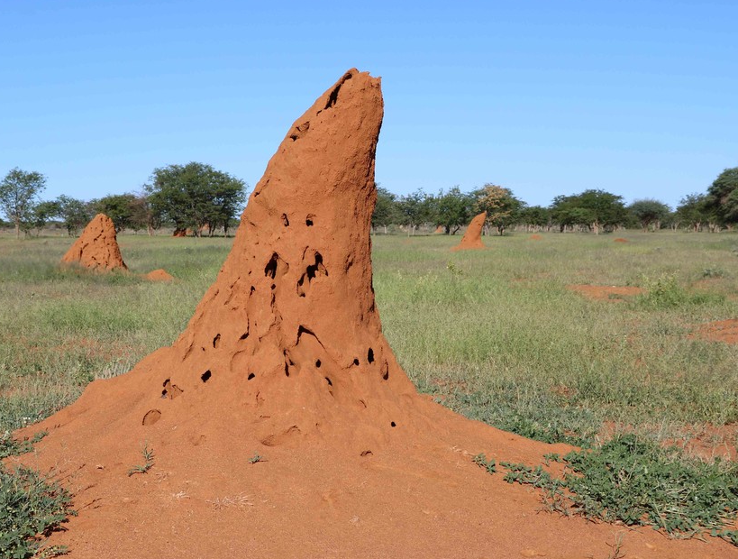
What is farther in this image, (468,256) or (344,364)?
(468,256)

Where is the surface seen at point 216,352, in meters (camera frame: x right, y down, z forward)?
(-1.07, 0.51, 4.83)

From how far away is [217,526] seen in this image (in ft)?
11.7

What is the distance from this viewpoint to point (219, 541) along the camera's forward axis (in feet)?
11.4

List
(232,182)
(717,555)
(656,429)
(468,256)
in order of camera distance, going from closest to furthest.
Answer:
1. (717,555)
2. (656,429)
3. (468,256)
4. (232,182)

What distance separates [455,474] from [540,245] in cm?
3263

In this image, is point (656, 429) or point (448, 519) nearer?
point (448, 519)

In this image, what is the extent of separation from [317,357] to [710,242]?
39930 millimetres

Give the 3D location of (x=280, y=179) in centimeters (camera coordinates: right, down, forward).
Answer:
(-65, -73, 506)

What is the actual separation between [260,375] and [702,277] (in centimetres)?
1639

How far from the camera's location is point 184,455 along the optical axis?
421cm

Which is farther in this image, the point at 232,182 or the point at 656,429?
the point at 232,182

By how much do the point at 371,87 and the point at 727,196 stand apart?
57102 millimetres

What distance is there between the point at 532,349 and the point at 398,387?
409cm

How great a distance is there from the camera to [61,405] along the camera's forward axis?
20.3 feet

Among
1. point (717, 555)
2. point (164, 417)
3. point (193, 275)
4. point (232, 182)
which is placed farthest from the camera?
point (232, 182)

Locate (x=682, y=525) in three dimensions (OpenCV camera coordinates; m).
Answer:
(1.72, 1.35, 3.79)

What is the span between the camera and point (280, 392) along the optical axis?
4.56 meters

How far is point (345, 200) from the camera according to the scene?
199 inches

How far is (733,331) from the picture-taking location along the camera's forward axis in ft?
34.4

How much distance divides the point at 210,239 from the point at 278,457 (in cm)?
4369

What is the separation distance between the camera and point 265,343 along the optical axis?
4.77 m

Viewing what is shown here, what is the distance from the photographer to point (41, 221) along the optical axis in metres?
56.4
